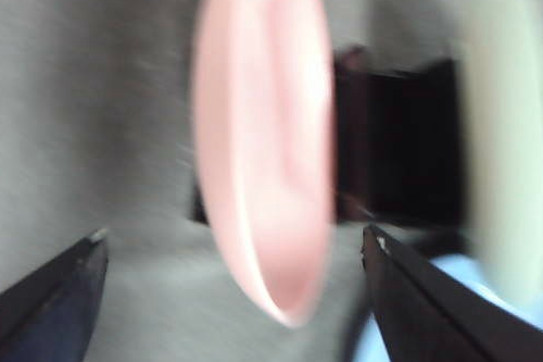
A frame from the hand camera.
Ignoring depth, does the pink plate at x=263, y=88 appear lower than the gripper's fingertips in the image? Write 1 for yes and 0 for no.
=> 0.
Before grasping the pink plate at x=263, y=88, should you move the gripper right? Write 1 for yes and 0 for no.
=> 1
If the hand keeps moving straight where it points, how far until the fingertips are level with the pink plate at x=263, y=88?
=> That'd be 18.5 centimetres.
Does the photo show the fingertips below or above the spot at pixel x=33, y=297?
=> In the photo, the fingertips are above the spot at pixel x=33, y=297.
